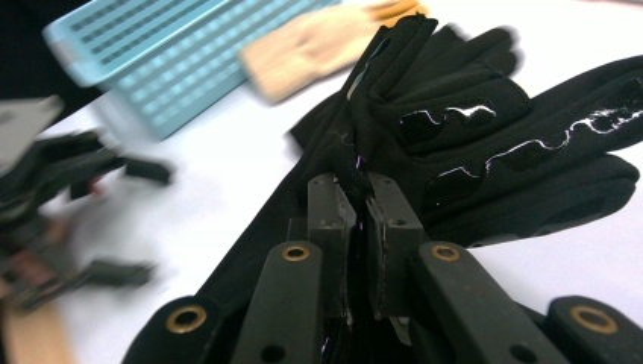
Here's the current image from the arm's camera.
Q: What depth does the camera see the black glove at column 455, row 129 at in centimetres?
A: 12.0
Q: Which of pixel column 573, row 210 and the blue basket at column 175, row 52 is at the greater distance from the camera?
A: blue basket at column 175, row 52
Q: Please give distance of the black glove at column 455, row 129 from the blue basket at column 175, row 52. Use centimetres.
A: 26.8
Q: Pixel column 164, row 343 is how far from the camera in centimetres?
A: 4.9
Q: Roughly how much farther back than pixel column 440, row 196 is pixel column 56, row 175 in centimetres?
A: 11.2
